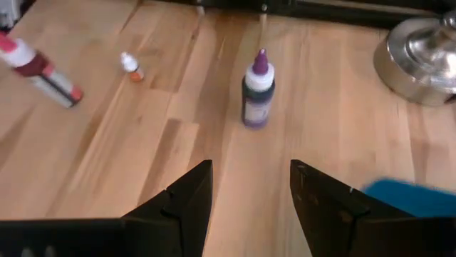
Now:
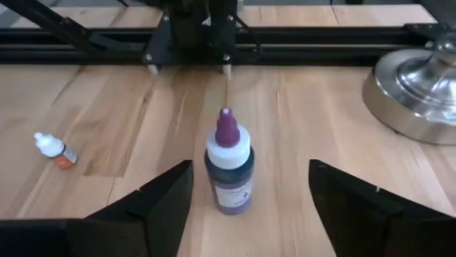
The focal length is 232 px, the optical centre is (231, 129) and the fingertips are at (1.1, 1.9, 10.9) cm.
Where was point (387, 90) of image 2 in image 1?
[394, 55]
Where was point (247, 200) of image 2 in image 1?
[264, 120]
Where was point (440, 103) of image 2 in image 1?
[434, 71]
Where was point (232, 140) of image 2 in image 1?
[263, 71]
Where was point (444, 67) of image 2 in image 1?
[445, 40]
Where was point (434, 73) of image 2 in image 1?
[435, 44]
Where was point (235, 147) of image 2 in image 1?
[264, 76]
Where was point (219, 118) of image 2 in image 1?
[257, 56]
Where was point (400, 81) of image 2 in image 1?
[407, 48]
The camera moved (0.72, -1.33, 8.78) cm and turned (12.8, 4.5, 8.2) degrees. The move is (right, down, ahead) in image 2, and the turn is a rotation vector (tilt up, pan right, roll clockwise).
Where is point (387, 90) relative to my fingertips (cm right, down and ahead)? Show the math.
Same point in image 1: (394, 55)
Lens distortion: small
With the camera's turn undone = (394, 55) rotated by (-12.8, -4.5, -8.2) degrees = (353, 92)
Parallax in x = 353 - 387 = -34 px
Pixels from centre = 353 - 231 = 122 px
Depth = (focal length · move right - pixels from centre · move ahead) / parallax = (232 · 0.72 - 122 · 8.78) / (-34) = (167.04 - 1071.16) / (-34) = -904.12 / (-34) = 26.6 cm
Right of the camera ≈ 18.1 cm
Down from the camera ≈ -4.5 cm
From the fingertips = (right, down, depth) - fingertips = (18.1, -4.5, 26.6) - (1.1, 1.9, 10.9) = (17.0, -6.4, 15.7) cm
Between the fingers? no
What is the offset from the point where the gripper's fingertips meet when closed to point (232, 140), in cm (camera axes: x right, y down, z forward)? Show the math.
Same point in image 1: (263, 71)
Lens distortion: small
With the camera's turn undone = (263, 71) rotated by (-12.8, -4.5, -8.2) degrees = (239, 122)
Parallax in y = 122 - 140 = -18 px
Pixels from centre = 122 - 129 = -7 px
Depth = (focal length · move down - pixels from centre · move ahead) / parallax = (232 · (-1.33) - (-7) · 8.78) / (-18) = (-308.56 - (-61.46)) / (-18) = -247.1 / (-18) = 13.7 cm
Right of the camera = (x - centre x) · depth / focal length = (232 - 231) · 13.7 / 232 = 0.1 cm
Down from the camera = (y - centre y) · depth / focal length = (140 - 129) · 13.7 / 232 = 0.6 cm
From the fingertips = (right, down, depth) - fingertips = (0.1, 0.6, 13.7) - (1.1, 1.9, 10.9) = (-1.0, -1.3, 2.8) cm
Between the fingers? no
